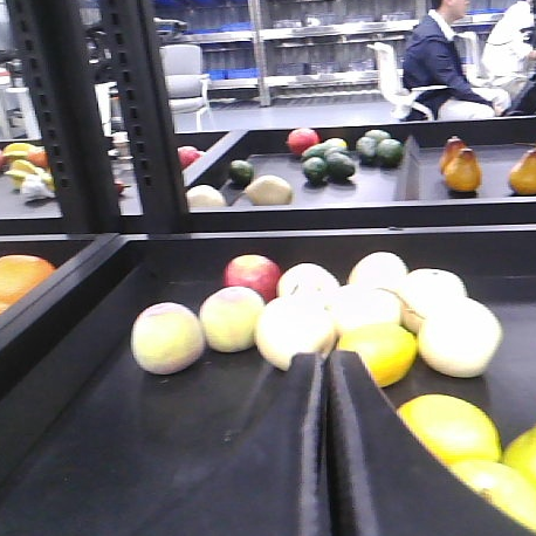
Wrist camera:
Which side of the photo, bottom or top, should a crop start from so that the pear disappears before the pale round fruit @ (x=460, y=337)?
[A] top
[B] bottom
[A]
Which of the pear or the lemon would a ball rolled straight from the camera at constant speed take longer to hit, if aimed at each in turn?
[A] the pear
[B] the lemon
[A]
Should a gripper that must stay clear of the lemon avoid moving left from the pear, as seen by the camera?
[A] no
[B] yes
[B]
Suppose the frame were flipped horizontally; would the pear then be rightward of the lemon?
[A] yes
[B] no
[B]
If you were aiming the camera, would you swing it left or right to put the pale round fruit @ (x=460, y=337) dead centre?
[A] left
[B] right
[B]
